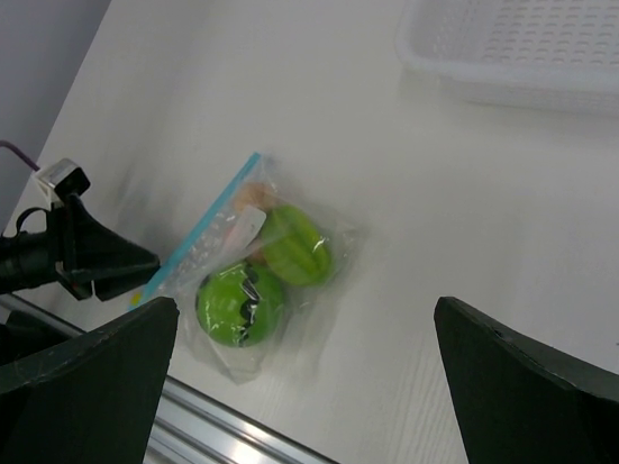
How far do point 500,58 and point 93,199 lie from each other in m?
0.565

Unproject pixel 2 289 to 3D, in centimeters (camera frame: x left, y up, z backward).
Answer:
(32.6, -6.1, -46.6)

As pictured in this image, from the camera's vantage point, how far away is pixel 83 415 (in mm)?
88

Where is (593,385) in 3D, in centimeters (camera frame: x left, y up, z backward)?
(-5.0, -2.7, -7.6)

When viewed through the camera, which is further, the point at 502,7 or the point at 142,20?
the point at 142,20

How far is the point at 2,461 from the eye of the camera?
65 mm

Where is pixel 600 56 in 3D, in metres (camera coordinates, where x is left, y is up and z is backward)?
(-0.260, 0.156, -0.389)

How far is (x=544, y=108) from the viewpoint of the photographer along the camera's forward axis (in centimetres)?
39.2

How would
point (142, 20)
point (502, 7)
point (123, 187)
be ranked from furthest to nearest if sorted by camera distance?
point (142, 20), point (123, 187), point (502, 7)

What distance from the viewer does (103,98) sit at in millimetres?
722

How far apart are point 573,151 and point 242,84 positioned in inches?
15.75

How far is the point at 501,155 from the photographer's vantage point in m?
0.405

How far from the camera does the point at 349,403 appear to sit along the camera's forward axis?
396mm

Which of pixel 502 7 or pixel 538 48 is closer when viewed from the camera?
pixel 538 48

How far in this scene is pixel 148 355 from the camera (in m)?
0.123

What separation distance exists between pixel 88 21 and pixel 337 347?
0.805 m

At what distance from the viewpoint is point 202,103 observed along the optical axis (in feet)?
2.000

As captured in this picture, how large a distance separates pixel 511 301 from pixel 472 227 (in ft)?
0.243

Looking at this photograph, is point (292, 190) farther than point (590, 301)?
Yes

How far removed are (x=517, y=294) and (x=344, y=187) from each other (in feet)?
0.656

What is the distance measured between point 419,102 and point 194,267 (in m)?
0.293

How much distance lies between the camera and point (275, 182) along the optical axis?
1.678 feet

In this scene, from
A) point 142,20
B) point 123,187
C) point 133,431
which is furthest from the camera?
point 142,20
